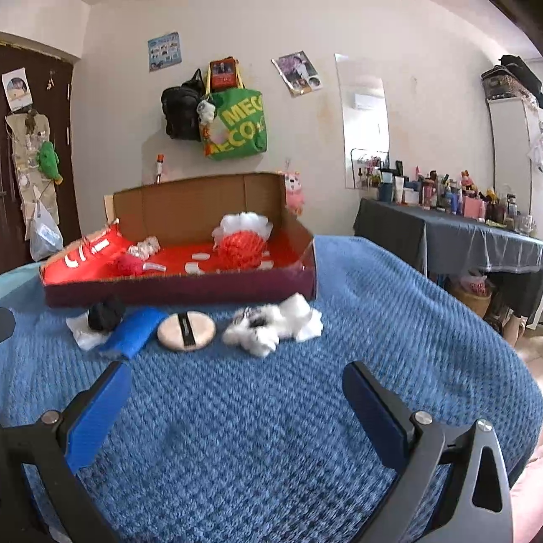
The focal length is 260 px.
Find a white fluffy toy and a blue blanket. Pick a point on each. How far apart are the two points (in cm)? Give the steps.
White fluffy toy: at (257, 328), depth ≈ 21.8 cm
Blue blanket: at (224, 444), depth ≈ 12.6 cm
Gap across the image ≈ 5.9 cm
Depth gap = 21.8 − 12.6 = 9.2 cm
Total distance = √(gap across the image² + depth gap²) = √(5.9² + 9.2²) = 10.9 cm
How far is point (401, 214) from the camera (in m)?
0.832
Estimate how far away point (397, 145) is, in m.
1.114
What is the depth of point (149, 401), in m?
0.159
